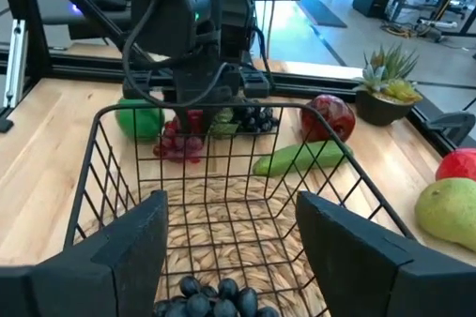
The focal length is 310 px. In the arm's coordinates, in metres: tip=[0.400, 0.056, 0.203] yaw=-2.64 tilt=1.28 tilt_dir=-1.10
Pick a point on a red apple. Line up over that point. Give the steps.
Red apple: pixel (328, 104)
Going straight down, the gripper lands: below the picture
Gap right in the picture ≈ 0.187 m
Gap up in the picture ≈ 0.340 m
Picture right, in the arm's axes = (cos(yaw), sin(yaw)) = (cos(-2.64), sin(-2.64)) = (-0.877, -0.481)
Picture up, in the arm's axes = (-sin(yaw), cos(yaw)) = (0.481, -0.877)
Move = gap right * picture right + gap up * picture up = 0.187 * (-0.877, -0.481) + 0.340 * (0.481, -0.877) = (0.000, -0.388) m
Target = tip + move = (0.400, 0.056) + (0.000, -0.388) = (0.400, -0.332) m
Distance to move = sqrt(0.000^2 + (-0.388)^2) = 0.388 m
Lined up already (within 0.02 m)? 0.388 >= 0.02, so no
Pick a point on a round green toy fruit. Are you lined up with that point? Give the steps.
Round green toy fruit: pixel (142, 120)
Going straight down, the gripper lands: below the picture
Gap right in the picture ≈ -0.090 m
Gap up in the picture ≈ 0.295 m
Picture right, in the arm's axes = (cos(yaw), sin(yaw)) = (cos(-2.64), sin(-2.64)) = (-0.877, -0.481)
Picture up, in the arm's axes = (-sin(yaw), cos(yaw)) = (0.481, -0.877)
Move = gap right * picture right + gap up * picture up = -0.090 * (-0.877, -0.481) + 0.295 * (0.481, -0.877) = (0.221, -0.215) m
Target = tip + move = (0.400, 0.056) + (0.221, -0.215) = (0.621, -0.159) m
Distance to move = sqrt(0.221^2 + (-0.215)^2) = 0.308 m
Lined up (within 0.02 m)? 0.308 >= 0.02, so no
